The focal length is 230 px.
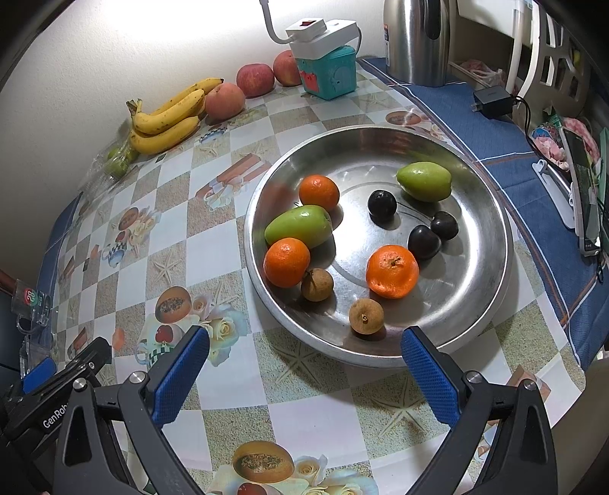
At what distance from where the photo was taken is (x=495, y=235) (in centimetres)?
15.3

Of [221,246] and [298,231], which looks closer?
[298,231]

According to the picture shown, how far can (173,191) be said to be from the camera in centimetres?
29.1

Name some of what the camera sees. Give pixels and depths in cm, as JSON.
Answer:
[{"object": "metal bowl", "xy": [491, 213], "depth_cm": 16.0}]

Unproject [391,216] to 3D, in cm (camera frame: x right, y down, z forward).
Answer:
(8.4, -4.3, 20.6)

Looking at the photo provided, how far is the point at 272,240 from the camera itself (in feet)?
0.63

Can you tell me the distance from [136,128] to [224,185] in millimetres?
308

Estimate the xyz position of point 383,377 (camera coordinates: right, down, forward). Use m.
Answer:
(0.060, 0.087, 0.153)

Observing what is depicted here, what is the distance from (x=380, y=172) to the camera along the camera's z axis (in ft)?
0.75

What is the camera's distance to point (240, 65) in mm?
346

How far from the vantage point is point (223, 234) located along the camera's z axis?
23.9 cm

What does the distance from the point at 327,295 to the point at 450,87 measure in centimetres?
47.3

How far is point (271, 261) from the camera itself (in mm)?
164

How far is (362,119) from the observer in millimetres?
273

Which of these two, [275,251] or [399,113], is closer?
[275,251]

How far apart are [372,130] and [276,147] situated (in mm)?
124

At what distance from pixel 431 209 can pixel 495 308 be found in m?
0.12

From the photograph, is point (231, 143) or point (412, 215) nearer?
point (412, 215)
